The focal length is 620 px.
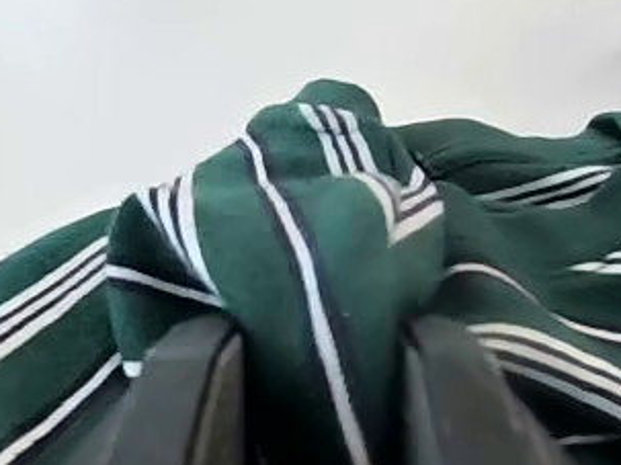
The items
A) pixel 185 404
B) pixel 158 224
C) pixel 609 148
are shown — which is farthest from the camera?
pixel 609 148

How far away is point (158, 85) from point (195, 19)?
51 mm

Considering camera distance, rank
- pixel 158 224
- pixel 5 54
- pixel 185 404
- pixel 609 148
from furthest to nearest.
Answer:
pixel 5 54
pixel 609 148
pixel 158 224
pixel 185 404

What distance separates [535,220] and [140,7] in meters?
0.195

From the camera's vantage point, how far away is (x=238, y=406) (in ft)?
0.257

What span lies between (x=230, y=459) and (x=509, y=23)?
249 mm

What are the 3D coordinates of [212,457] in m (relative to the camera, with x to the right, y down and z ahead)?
(-0.010, 0.024, 0.065)

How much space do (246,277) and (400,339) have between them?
0.073ft

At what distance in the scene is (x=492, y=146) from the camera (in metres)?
0.170

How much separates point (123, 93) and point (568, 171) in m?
0.146

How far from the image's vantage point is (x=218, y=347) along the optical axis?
0.077 meters

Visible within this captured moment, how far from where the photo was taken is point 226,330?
8.0 cm

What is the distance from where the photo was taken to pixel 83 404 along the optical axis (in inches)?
4.08

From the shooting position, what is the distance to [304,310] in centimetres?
8.0

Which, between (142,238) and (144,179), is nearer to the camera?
(142,238)

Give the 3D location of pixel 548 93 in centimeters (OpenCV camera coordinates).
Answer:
(8.7, -5.1, 23.1)

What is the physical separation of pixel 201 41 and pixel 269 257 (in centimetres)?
18.4

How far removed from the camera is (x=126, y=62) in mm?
231

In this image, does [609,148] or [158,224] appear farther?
[609,148]

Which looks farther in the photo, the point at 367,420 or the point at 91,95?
the point at 91,95

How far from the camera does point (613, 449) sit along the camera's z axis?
0.106m

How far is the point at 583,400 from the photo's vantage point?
4.06 inches

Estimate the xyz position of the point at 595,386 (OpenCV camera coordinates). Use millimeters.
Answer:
(48, 26, 103)
